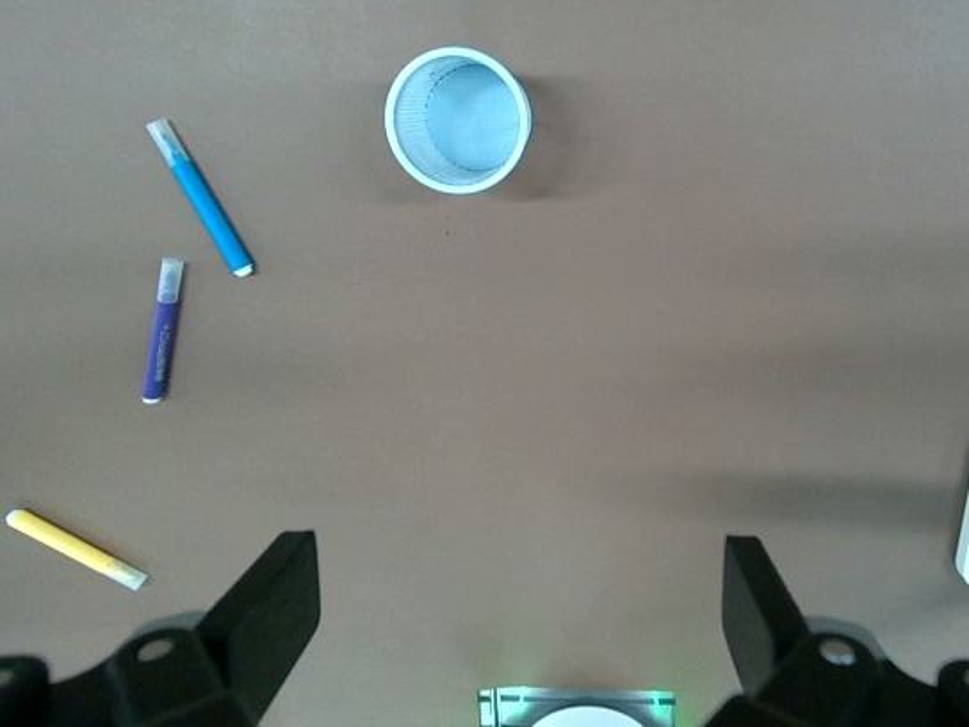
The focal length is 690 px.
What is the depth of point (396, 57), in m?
0.514
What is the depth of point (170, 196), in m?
0.550
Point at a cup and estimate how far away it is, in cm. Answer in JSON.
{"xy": [456, 113], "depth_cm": 52.0}
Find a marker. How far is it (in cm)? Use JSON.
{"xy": [239, 262], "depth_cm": 55.4}
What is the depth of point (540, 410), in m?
0.592
